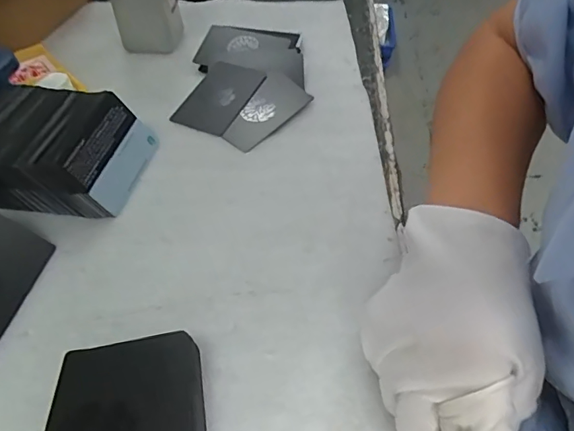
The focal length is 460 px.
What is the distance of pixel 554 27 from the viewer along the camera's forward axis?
25.9 cm

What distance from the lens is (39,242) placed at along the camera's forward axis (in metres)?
0.310

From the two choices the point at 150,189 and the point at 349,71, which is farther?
the point at 349,71

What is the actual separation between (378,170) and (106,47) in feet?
0.990

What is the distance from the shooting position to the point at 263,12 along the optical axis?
571 mm

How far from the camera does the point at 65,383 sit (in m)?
0.233

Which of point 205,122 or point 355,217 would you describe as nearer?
point 355,217

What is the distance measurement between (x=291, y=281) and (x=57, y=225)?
0.171 meters

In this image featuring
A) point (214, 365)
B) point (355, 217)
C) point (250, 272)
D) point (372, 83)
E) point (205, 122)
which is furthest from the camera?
point (372, 83)

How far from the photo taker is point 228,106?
410 mm

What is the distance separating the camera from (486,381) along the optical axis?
0.187 m

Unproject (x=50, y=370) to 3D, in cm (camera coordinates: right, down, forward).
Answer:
(-12.9, 8.5, 26.0)

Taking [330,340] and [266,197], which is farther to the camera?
[266,197]

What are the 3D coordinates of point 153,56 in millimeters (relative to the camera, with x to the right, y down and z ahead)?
(-134, -161, 476)

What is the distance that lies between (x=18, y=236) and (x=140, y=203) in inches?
3.08

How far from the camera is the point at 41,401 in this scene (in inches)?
9.80

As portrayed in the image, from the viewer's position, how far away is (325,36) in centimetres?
48.5

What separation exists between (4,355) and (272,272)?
0.156 m

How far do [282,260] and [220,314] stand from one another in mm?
54

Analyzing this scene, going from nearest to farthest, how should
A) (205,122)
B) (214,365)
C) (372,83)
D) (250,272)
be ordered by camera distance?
(214,365), (250,272), (205,122), (372,83)

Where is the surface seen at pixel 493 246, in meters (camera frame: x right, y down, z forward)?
(0.103, 0.015, 0.226)

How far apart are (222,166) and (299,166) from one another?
0.060 meters

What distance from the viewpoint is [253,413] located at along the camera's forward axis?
0.789ft
